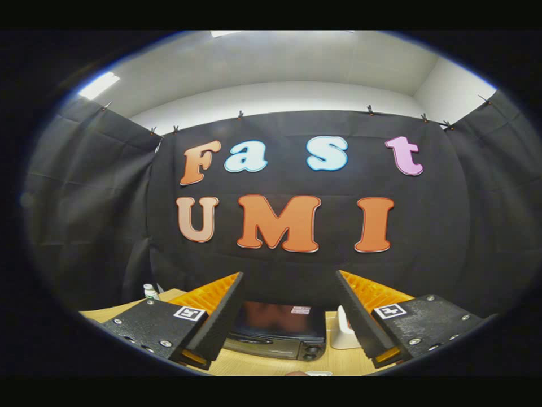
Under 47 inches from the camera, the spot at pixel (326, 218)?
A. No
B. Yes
B
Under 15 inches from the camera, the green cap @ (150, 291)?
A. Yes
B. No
B
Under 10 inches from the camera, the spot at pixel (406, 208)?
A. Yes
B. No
B
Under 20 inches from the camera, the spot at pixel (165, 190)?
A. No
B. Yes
A
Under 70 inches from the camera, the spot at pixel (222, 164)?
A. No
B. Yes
B
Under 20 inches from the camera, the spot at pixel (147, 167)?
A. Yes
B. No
B
